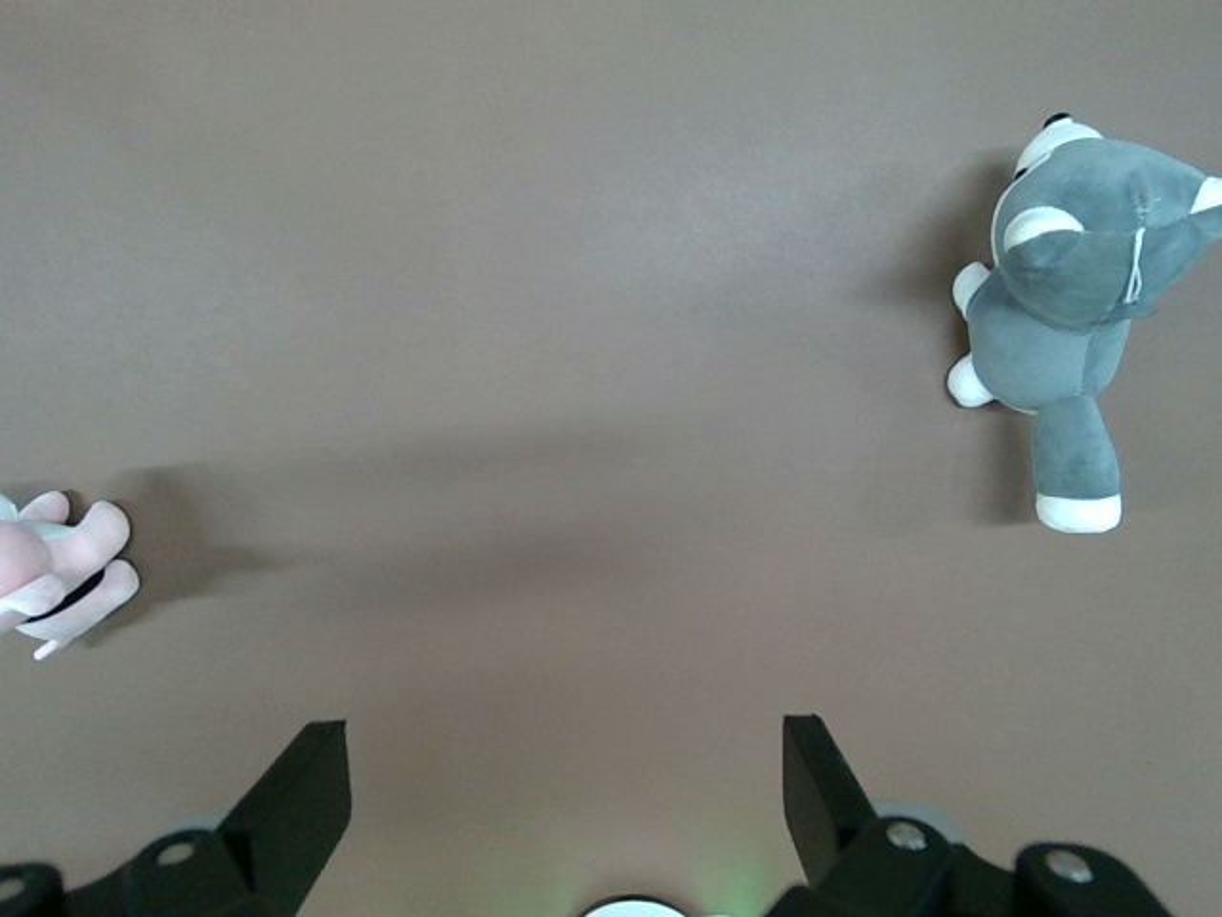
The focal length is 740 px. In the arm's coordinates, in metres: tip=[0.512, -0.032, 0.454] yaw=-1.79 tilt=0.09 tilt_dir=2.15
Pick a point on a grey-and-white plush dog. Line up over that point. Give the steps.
Grey-and-white plush dog: pixel (1100, 220)
Where the gripper would land: (630, 435)
Gap right in the picture ~ 0.281 m
Gap up in the picture ~ 0.147 m
Picture right, in the arm's axes = (cos(yaw), sin(yaw)) = (cos(-1.79), sin(-1.79)) = (-0.217, -0.976)
Picture up, in the arm's axes = (-sin(yaw), cos(yaw)) = (0.976, -0.217)
Move = gap right * picture right + gap up * picture up = 0.281 * (-0.217, -0.976) + 0.147 * (0.976, -0.217) = (0.082, -0.306) m
New position = tip + move = (0.512, -0.032) + (0.082, -0.306) = (0.594, -0.338) m
Distance to move = sqrt(0.082**2 + (-0.306)**2) = 0.317 m
Lined up already (within 0.02 m)? 0.317 >= 0.02, so no
